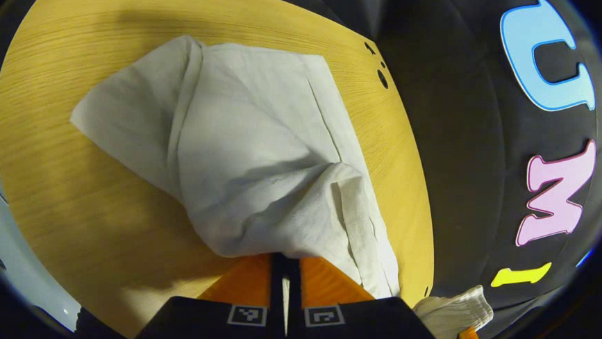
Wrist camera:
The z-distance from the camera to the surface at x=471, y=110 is 0.435 m.
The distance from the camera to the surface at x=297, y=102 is 0.194 m.
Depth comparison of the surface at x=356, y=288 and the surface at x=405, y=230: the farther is the surface at x=405, y=230.
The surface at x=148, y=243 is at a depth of 0.093 m.
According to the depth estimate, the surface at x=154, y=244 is 0.096 m from the camera.
